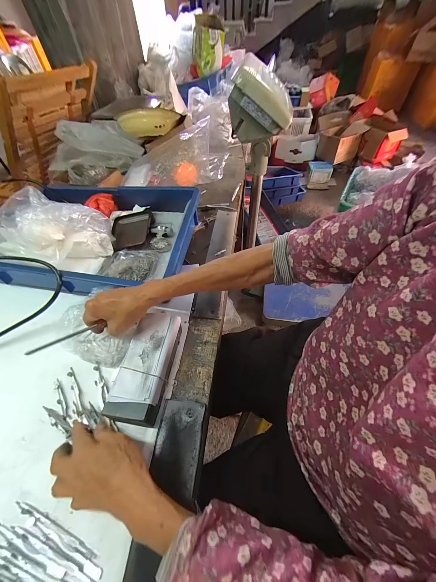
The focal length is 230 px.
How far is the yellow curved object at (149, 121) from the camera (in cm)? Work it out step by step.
Edges: (117, 122), (181, 115)
Actual span ~ 20.4 cm
Apparent span = sqrt((181 - 117)**2 + (122 - 115)**2) = 64 px
Depth = focal length * actual span / apparent span = 230 * 20.4 / 64 = 73.3 cm
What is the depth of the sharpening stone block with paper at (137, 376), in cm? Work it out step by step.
Edges: (163, 312), (127, 424)
Actual span ~ 17.5 cm
Apparent span = sqrt((163 - 127)**2 + (424 - 312)**2) = 118 px
Depth = focal length * actual span / apparent span = 230 * 17.5 / 118 = 34.1 cm
